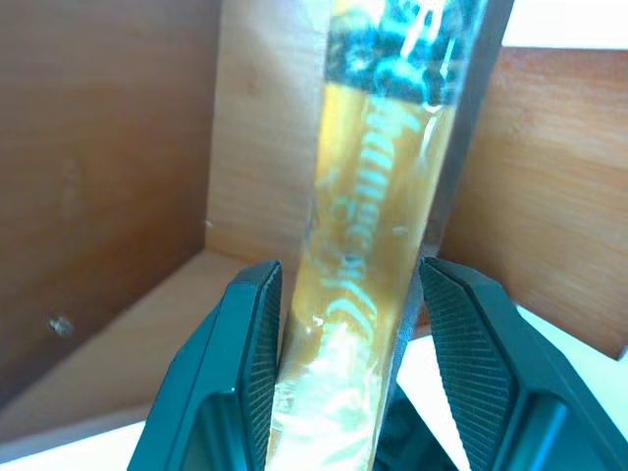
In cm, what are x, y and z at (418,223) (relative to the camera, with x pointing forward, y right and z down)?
(7.9, 2.1, -0.3)

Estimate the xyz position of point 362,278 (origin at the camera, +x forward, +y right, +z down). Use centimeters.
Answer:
(8.1, 1.0, 0.9)

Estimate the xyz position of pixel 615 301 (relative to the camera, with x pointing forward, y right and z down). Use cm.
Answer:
(23.1, 18.3, 3.9)

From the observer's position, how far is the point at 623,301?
228 mm

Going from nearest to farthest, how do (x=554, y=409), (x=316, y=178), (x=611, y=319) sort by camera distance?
(x=554, y=409) → (x=316, y=178) → (x=611, y=319)

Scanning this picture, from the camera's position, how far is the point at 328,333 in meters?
0.086

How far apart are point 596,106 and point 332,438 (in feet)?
0.822

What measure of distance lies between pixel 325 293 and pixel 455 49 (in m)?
0.053

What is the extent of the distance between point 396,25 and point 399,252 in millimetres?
42

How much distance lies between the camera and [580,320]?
25.0 cm

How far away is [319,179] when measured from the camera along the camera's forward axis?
0.078 m

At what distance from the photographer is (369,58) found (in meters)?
0.068

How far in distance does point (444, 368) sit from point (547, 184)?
222 mm

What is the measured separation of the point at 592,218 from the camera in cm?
23.9

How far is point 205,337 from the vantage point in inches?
2.71

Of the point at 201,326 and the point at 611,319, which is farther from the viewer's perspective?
the point at 611,319

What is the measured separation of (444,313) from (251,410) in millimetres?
48

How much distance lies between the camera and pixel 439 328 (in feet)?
0.308

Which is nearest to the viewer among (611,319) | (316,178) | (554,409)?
(554,409)

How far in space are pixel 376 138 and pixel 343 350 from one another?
47mm

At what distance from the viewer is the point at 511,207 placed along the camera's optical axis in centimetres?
28.4

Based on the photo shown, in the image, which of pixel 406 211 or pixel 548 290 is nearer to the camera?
pixel 406 211

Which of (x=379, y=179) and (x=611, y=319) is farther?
(x=611, y=319)
